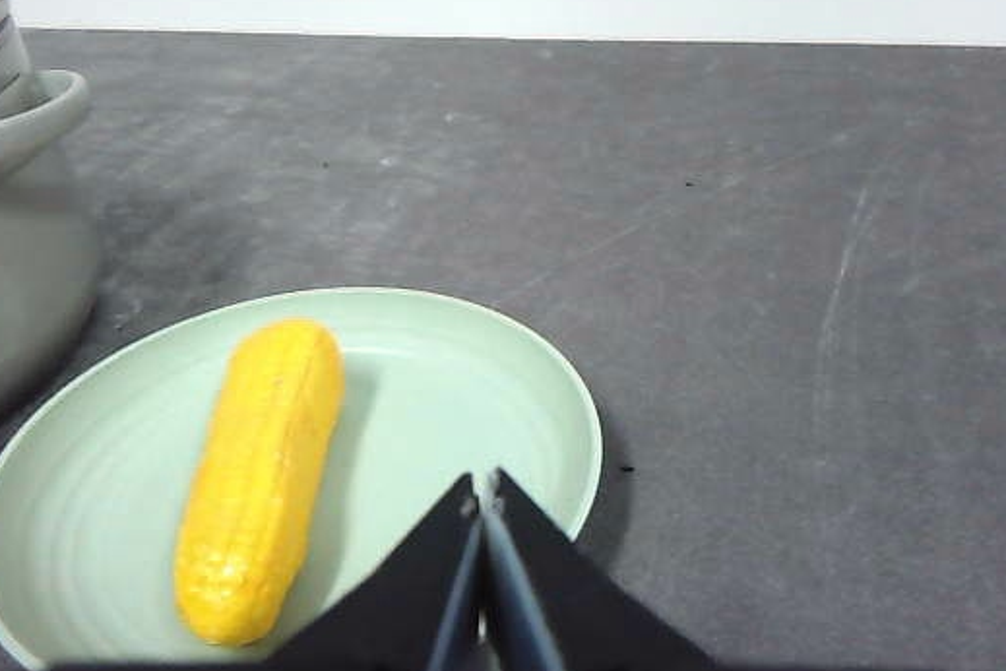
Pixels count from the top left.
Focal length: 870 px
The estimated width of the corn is 3.6cm.
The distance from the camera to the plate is 34.1cm.
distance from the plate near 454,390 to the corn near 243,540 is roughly 11.7cm
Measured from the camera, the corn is 24.3cm away.
